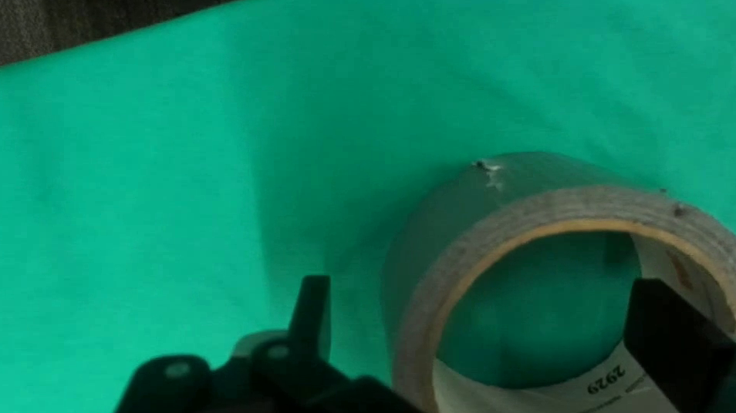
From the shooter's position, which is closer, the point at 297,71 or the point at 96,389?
the point at 297,71

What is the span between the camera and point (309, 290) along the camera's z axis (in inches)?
5.66

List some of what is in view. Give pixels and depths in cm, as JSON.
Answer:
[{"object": "tape", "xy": [430, 305], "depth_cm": 13.7}]

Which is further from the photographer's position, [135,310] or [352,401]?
[135,310]

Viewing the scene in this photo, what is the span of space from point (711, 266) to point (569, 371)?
0.076 m

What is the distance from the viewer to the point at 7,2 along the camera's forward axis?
3.631 feet

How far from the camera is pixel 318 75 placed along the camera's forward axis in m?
0.178

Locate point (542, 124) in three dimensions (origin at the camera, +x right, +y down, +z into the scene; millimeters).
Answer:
(57, -27, 184)

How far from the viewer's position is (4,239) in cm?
18.6

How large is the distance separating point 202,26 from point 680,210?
14.2cm

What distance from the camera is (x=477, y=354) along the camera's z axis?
19.9 centimetres

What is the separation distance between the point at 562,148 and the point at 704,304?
2.48 inches

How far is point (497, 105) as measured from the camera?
182 millimetres

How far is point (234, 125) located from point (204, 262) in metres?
0.047

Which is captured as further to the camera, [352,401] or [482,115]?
[482,115]

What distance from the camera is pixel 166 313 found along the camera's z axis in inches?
7.63

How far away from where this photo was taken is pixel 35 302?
191mm

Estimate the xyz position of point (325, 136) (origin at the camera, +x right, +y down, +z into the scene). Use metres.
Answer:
(-0.013, -0.022, 0.182)
